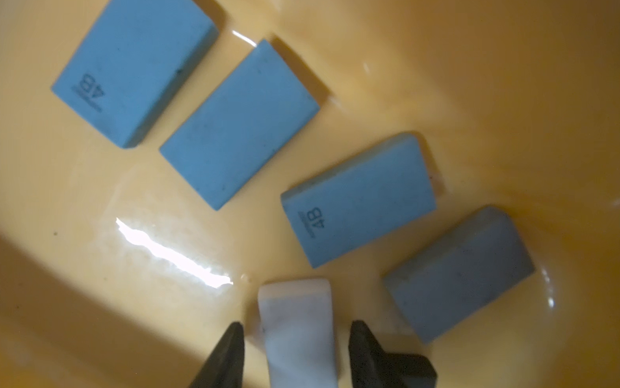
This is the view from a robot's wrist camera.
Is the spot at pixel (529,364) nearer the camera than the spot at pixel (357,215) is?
no

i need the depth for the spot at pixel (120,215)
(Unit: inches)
3.5 inches

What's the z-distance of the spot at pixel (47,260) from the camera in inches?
3.6 inches

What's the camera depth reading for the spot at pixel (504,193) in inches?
3.6 inches

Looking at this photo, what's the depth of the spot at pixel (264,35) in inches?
3.0 inches

